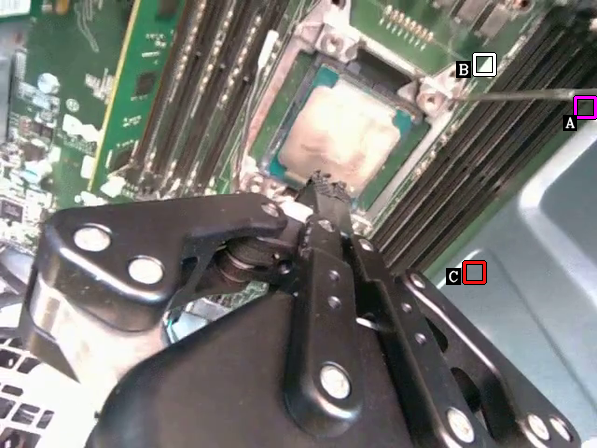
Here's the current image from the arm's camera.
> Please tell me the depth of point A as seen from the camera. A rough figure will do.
~16 cm
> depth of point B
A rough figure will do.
~15 cm
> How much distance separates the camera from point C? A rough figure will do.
~19 cm
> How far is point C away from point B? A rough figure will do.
~10 cm
